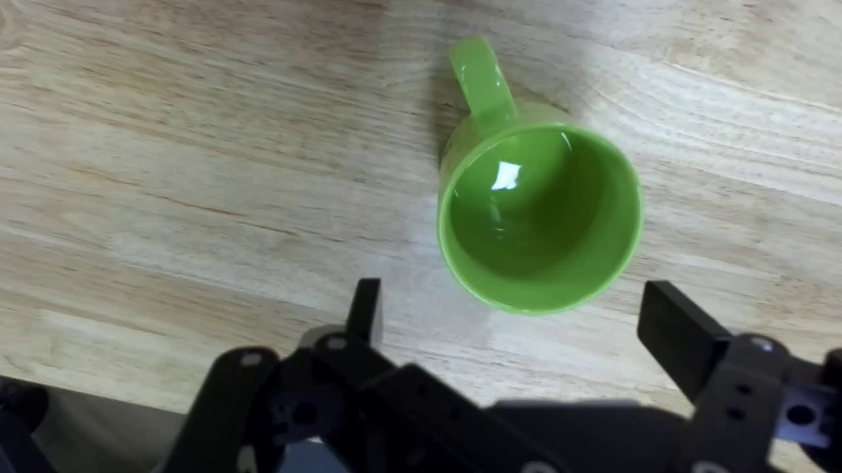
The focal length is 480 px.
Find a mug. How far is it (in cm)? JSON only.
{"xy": [539, 211], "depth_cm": 28.7}
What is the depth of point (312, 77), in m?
0.274
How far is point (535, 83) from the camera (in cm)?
27.0
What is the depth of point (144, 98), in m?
0.282
